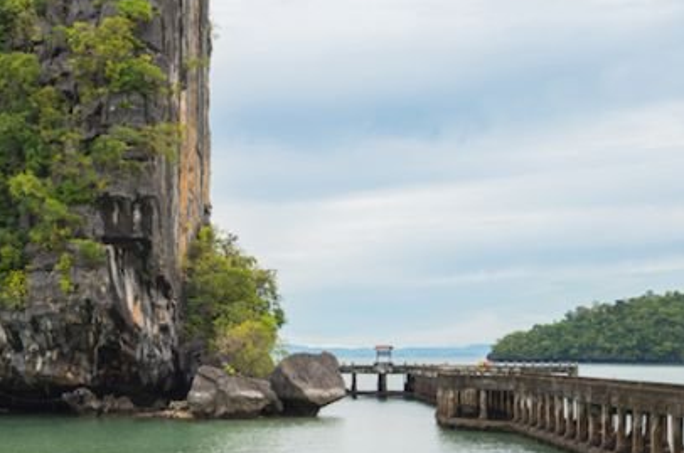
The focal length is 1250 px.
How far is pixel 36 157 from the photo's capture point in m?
63.5

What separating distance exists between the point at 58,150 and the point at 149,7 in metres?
9.09

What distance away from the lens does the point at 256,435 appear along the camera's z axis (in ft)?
170

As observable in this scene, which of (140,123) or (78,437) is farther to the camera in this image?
(140,123)

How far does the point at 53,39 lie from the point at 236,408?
22.2 meters

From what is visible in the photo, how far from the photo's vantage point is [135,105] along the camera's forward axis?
64.1m

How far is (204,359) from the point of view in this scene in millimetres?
69003

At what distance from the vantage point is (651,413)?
1418 inches

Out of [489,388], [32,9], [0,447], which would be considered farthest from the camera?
[32,9]

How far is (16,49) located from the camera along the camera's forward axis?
67.5 metres

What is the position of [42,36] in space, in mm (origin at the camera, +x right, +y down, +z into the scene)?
(-16108, -10250, 66713)

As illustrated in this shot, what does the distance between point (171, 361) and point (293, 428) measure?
43.9 feet

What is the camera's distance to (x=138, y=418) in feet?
200

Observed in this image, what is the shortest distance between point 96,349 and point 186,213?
12.2 meters

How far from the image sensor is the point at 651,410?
35.7 metres

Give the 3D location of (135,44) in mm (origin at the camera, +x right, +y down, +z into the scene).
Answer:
(-10838, -9550, 65046)

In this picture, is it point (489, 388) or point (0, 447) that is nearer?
point (0, 447)

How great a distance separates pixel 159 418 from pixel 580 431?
77.7ft

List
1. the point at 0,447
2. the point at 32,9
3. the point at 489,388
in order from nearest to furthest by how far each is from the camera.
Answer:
the point at 0,447, the point at 489,388, the point at 32,9

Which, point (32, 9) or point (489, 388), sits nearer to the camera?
point (489, 388)

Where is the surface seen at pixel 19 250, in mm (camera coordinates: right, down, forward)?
(-16245, 1181, 62814)

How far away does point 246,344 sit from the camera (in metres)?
67.3

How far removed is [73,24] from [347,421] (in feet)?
83.7
